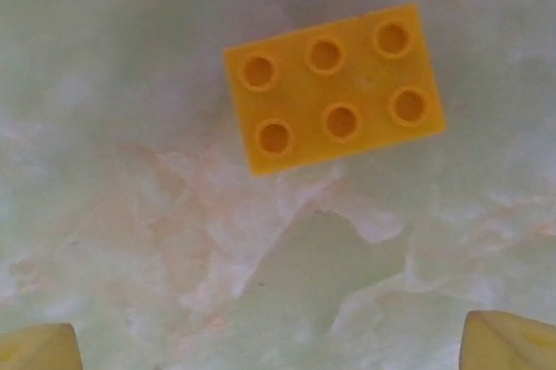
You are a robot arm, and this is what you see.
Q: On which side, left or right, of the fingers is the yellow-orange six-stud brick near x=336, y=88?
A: Right.
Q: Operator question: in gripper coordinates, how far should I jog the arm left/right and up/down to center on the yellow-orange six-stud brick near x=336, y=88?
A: Right by 0.7 in / up by 0.8 in.
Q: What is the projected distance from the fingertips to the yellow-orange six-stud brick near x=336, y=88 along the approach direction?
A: 2.3 in.
